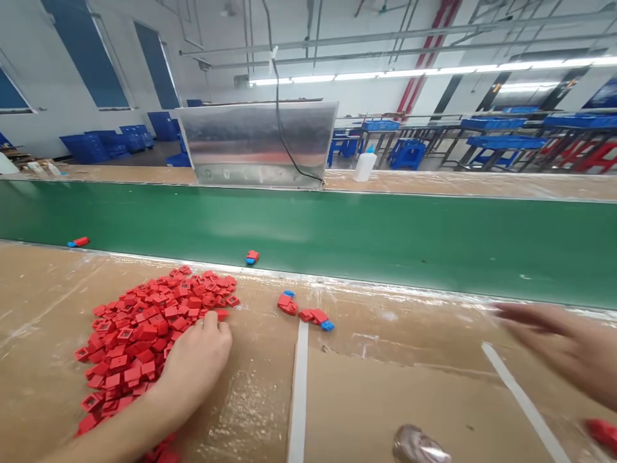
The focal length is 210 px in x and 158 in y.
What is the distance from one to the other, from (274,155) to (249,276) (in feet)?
2.302

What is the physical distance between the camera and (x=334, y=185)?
3.391 ft

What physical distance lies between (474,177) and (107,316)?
1.613 meters

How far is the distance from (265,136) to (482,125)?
377.8 centimetres

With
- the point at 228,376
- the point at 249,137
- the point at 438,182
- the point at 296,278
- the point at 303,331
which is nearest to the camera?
the point at 228,376

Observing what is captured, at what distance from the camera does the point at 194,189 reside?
91.0 cm

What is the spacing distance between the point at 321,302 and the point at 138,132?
273.34 inches

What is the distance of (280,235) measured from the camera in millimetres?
1044

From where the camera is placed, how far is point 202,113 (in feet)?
2.315

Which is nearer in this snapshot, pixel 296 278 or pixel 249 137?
pixel 296 278

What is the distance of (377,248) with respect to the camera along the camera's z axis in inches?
45.85

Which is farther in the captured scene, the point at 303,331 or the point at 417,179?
the point at 417,179

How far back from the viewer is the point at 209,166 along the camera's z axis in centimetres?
87.3

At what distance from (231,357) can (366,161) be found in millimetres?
1072

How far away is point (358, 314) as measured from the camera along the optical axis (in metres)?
0.399

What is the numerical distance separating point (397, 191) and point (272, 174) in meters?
0.553

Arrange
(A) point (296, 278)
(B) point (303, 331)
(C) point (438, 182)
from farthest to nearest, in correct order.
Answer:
(C) point (438, 182), (A) point (296, 278), (B) point (303, 331)

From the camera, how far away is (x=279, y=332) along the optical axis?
336 mm

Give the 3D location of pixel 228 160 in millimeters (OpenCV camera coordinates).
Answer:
(-352, -421, 861)

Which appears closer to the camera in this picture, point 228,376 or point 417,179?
point 228,376

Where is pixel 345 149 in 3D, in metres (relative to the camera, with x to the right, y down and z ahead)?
(0.704, -2.287, 4.723)

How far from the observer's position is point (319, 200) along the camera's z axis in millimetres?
1000

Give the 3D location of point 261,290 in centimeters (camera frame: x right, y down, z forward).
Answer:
(-9.8, 16.1, 41.1)
